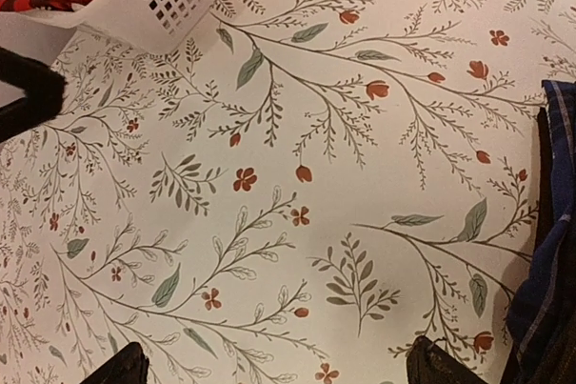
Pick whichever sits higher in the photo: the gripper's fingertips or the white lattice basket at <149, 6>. The white lattice basket at <149, 6> is higher in the photo.
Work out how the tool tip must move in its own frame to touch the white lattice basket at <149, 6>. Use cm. Move 9.5 centimeters left, 12.9 centimeters up and 18.8 centimeters forward.
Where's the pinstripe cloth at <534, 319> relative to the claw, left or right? Right.
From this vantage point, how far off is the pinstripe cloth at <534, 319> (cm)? 10.1 centimeters.
